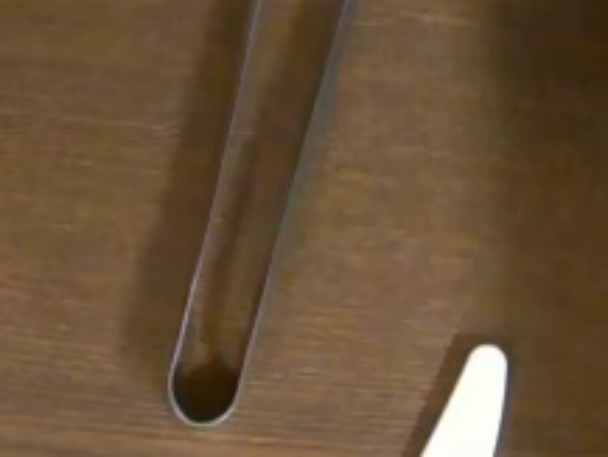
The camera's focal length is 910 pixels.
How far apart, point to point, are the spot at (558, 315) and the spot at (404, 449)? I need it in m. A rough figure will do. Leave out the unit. 0.07
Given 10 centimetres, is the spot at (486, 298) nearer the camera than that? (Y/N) N
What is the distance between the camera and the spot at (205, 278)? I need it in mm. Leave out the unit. 292
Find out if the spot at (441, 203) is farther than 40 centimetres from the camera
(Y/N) N
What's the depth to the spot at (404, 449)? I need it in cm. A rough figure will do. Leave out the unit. 29
